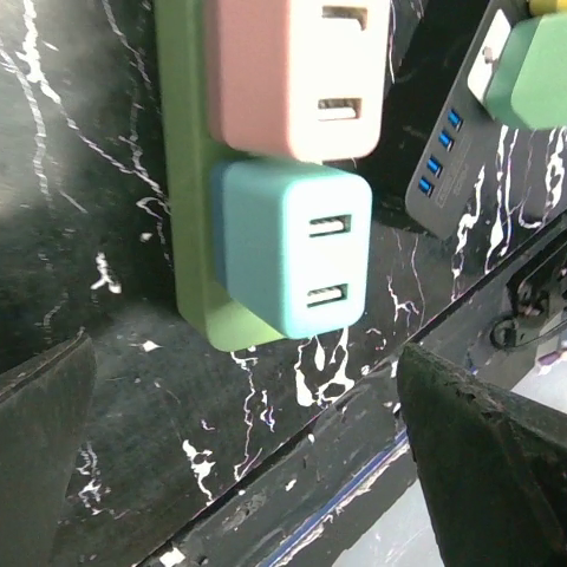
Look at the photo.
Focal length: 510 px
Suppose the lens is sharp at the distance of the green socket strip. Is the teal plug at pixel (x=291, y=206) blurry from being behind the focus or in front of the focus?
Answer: in front of the focus
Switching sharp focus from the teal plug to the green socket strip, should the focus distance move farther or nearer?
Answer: farther
